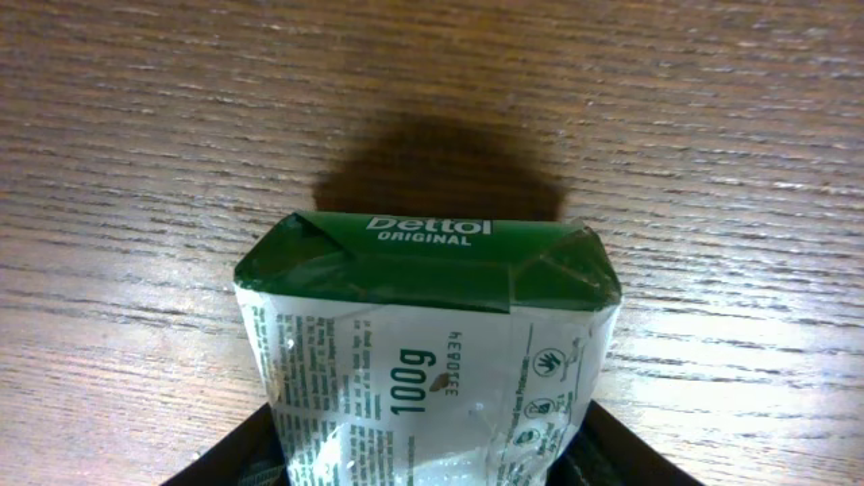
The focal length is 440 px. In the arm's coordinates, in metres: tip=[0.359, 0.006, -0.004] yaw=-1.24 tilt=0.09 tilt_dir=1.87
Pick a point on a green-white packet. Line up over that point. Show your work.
Green-white packet: at (429, 323)
Where the gripper would land: (432, 376)
Error right in the image ~ 0.002 m
Error up in the image ~ 0.037 m
Image right, in the arm's axes = (cos(yaw), sin(yaw)) = (cos(-1.24), sin(-1.24)) = (0.325, -0.946)
Image up, in the arm's axes = (-sin(yaw), cos(yaw)) = (0.946, 0.325)
Move = error right * image right + error up * image up = 0.002 * (0.325, -0.946) + 0.037 * (0.946, 0.325) = (0.036, 0.010) m
Goal = tip + move = (0.359, 0.006) + (0.036, 0.010) = (0.395, 0.016) m
Length of the move = sqrt(0.036**2 + 0.010**2) = 0.037 m
Lined up before the move (within 0.02 m)? 0.037 >= 0.02, so no
